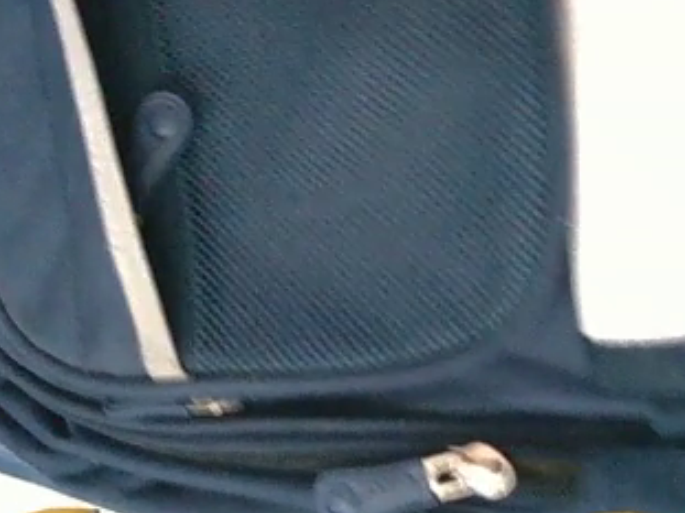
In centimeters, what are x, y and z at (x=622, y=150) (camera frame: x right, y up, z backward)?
(5.6, 2.1, -17.5)

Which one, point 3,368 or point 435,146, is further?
point 3,368

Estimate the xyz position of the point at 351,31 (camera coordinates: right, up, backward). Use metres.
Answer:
(0.002, 0.050, -0.191)

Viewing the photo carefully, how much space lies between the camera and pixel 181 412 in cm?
22.1

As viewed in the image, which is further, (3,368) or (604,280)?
(3,368)

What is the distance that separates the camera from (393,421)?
0.669 ft

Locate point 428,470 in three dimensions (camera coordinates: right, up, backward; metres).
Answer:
(0.019, -0.048, -0.196)

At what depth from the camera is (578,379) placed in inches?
7.44

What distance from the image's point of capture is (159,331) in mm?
207

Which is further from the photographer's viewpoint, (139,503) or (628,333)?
(139,503)

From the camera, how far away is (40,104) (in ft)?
0.700

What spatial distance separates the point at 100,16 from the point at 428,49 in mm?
85

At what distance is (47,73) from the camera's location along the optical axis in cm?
21.1

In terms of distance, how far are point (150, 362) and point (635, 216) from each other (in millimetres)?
115

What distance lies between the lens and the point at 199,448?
0.223 meters

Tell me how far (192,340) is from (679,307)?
0.109m

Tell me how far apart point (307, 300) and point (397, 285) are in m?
0.022

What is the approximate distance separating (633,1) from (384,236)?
0.071 metres

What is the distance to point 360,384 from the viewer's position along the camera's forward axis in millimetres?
197

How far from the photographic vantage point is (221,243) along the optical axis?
208mm

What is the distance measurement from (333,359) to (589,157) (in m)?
0.071
